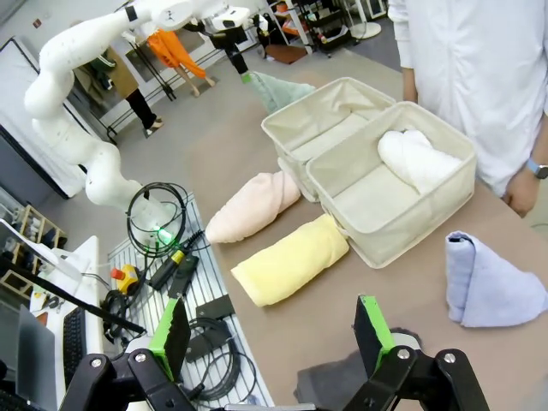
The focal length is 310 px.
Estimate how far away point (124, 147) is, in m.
3.816
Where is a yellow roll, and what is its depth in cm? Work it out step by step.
Location: (280, 269)
Endpoints: (246, 291), (340, 233)
Size in pixels = sqrt((340 - 246)^2 + (291 - 233)^2) = 110 px
Physical size: about 20.8 cm
Distance from the camera = focal length * physical size / size in pixels = 310 * 20.8 / 110 = 58.6 cm
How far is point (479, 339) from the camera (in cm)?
41.0
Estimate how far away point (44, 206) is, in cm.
420.8
